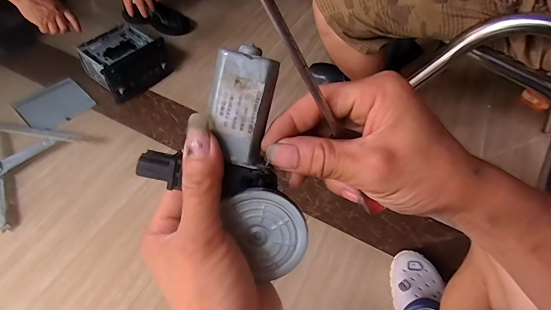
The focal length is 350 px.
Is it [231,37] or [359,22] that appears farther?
[231,37]

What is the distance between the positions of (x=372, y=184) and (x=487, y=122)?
1.094 meters

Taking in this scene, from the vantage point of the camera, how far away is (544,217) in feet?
0.717

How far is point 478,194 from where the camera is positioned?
20.5cm

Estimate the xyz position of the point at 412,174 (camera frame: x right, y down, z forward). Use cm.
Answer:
(7.6, 1.1, 19.5)

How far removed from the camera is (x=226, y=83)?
202 millimetres

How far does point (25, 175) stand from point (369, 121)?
0.981m

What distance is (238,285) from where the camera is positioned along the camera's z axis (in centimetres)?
19.7

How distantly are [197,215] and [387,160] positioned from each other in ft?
0.360

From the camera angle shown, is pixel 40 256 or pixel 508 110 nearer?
pixel 40 256

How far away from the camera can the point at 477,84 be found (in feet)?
3.700

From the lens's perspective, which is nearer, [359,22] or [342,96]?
[342,96]

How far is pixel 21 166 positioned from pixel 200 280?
95.1 centimetres

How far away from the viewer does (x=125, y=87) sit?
103.0cm

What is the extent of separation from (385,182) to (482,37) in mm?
593

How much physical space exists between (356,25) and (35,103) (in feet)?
3.076

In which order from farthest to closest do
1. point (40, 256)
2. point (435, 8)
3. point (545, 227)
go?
point (40, 256) > point (435, 8) > point (545, 227)

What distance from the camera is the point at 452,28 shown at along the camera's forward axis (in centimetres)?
64.8

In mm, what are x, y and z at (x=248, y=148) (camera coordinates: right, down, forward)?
(-16, -4, 211)

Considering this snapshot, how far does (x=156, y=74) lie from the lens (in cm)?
109.6

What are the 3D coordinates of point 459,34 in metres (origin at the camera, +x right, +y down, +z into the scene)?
(0.349, -0.228, 0.665)

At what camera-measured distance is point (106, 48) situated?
1.043 meters

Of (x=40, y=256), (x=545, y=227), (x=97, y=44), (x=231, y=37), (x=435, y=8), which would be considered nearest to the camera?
(x=545, y=227)
